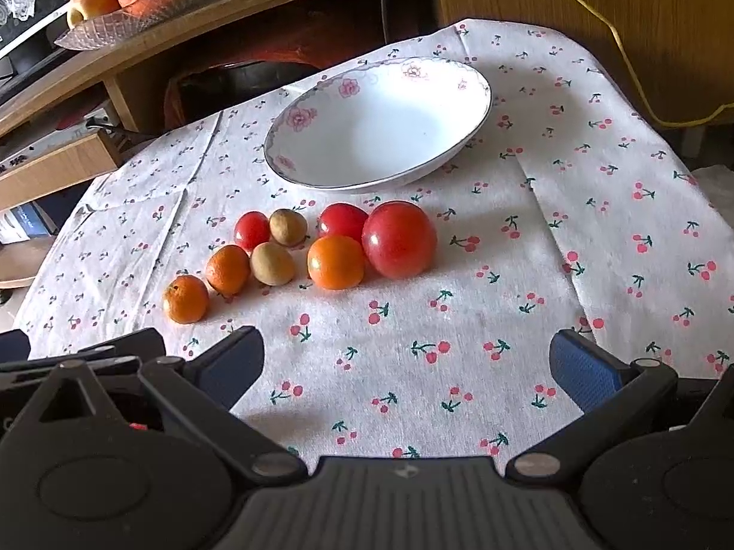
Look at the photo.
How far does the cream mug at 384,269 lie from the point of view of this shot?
This photo doesn't show any cream mug.
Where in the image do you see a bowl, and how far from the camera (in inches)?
378,125, 14.4 inches
